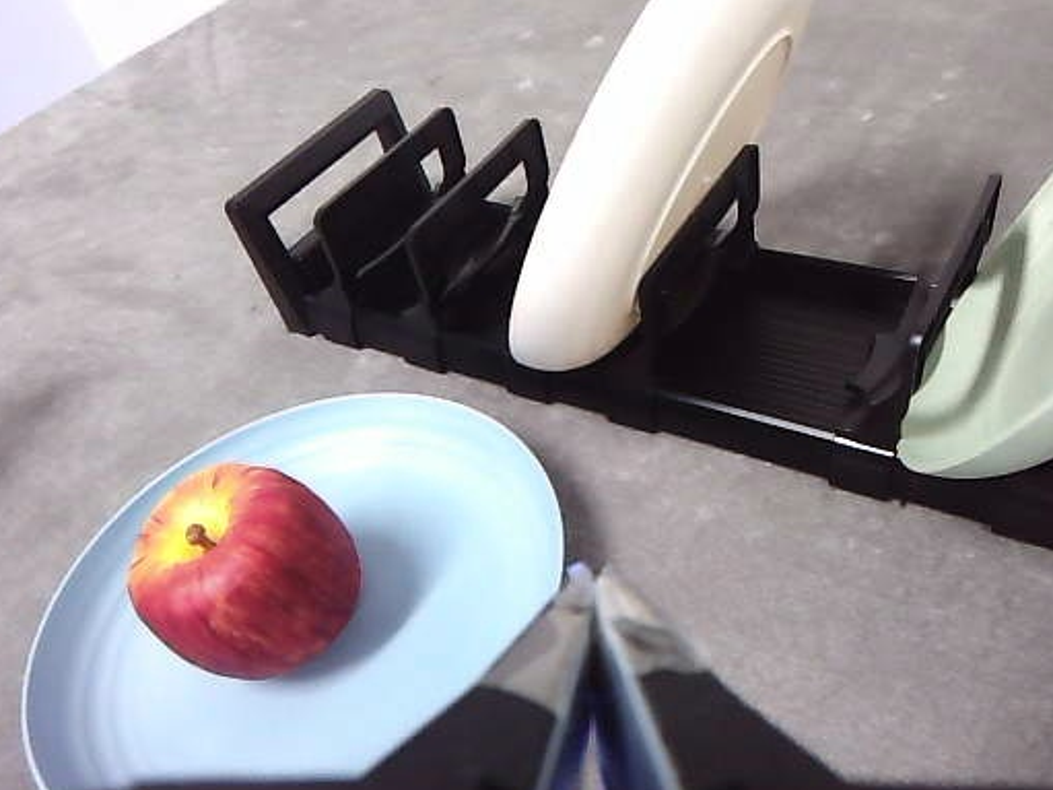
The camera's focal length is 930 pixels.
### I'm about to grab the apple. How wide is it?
7.7 centimetres

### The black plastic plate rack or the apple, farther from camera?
the black plastic plate rack

